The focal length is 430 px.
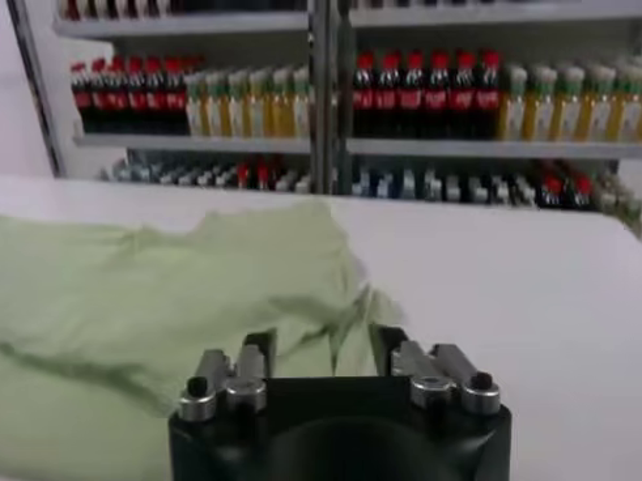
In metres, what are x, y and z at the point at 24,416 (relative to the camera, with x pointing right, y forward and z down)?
(-0.192, 0.271, 0.114)

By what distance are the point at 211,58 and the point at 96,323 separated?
1448mm

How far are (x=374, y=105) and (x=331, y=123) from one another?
162 mm

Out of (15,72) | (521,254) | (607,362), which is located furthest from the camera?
(15,72)

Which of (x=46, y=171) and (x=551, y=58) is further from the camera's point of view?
(x=46, y=171)

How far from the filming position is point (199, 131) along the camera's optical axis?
1.428m

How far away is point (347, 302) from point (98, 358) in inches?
7.77

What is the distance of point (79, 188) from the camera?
71.1 centimetres

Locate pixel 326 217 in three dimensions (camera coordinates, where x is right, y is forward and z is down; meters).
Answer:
(0.006, 0.556, -0.029)

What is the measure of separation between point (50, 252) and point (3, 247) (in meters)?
0.069

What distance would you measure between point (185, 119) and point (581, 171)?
4.261 feet

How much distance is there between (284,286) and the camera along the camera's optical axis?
0.399m

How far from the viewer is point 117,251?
1.579ft

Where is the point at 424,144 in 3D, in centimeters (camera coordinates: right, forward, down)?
(30.7, 128.0, -28.6)

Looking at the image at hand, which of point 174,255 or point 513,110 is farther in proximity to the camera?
point 513,110

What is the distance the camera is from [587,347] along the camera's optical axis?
1.064 feet

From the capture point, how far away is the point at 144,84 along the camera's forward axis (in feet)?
4.617

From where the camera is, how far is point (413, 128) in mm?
1306

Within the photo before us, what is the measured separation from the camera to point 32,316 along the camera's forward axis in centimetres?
36.2

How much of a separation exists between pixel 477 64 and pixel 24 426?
52.00 inches

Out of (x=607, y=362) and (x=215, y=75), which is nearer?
(x=607, y=362)

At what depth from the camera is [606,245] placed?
1.579 feet

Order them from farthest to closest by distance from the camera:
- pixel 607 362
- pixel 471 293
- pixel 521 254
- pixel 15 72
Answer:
pixel 15 72, pixel 521 254, pixel 471 293, pixel 607 362
